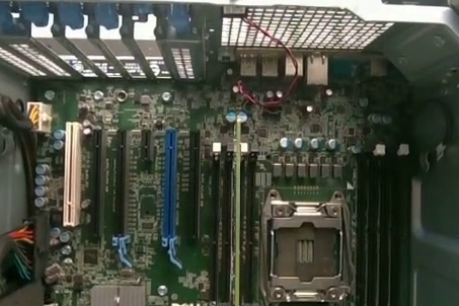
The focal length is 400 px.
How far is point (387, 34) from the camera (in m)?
0.275
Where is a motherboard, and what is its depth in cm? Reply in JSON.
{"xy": [192, 197], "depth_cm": 34.3}
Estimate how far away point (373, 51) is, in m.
0.314
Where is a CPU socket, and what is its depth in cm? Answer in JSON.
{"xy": [306, 264], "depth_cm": 34.1}
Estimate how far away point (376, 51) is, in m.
0.312
